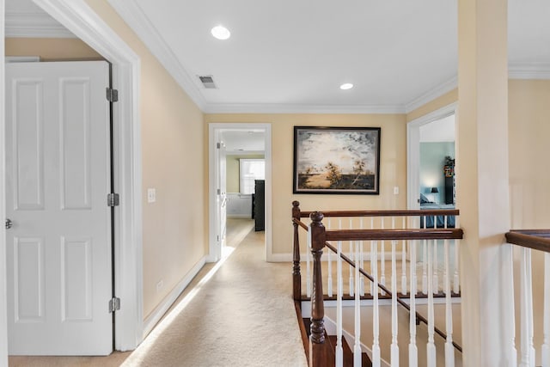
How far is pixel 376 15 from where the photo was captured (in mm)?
1769

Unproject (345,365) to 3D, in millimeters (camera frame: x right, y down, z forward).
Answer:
(576, 1499, 2023)

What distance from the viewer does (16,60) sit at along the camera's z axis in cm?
171

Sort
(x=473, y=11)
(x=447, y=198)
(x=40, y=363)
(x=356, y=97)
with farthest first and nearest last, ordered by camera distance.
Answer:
(x=447, y=198), (x=356, y=97), (x=40, y=363), (x=473, y=11)

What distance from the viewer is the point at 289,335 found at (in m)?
1.91

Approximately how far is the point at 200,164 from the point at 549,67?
421 centimetres

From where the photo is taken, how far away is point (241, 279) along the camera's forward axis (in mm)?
2986

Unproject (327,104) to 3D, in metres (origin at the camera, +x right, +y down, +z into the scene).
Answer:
(0.79, -1.18, 3.67)

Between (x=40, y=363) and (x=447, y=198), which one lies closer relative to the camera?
(x=40, y=363)

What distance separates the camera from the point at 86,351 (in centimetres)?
167

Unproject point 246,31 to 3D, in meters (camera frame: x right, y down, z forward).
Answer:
(-0.23, -1.20, 1.95)

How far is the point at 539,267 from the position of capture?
2.56 m

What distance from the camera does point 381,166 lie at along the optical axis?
3.78 metres

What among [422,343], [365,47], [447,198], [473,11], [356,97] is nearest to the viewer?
[473,11]

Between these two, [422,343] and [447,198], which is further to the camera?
[447,198]

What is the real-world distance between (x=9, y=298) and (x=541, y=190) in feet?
15.6

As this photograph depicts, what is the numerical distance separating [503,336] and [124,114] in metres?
2.57

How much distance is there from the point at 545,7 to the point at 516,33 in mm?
362

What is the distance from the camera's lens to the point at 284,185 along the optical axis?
3.75m

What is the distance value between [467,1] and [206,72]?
88.3 inches

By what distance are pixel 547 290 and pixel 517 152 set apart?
2201 mm

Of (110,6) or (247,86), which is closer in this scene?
(110,6)

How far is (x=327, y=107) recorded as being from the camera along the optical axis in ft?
12.2
